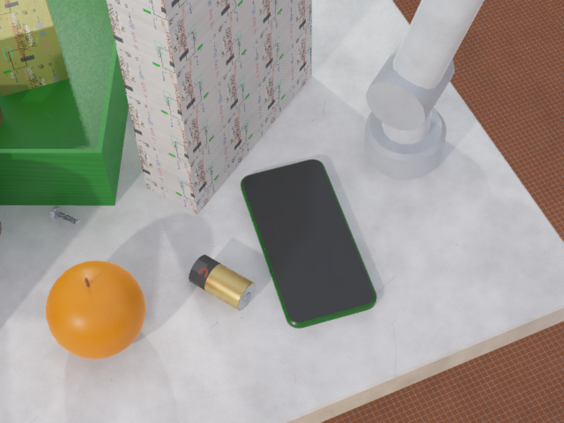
- the bolt at (60, 214) depth estimate: 37 inches
- shallower of the point at (97, 85) and the point at (57, 295): The point at (57, 295)
- range to the battery at (222, 282): 35 inches
- real distance the phone at (307, 244) to the bolt at (60, 214): 9 inches
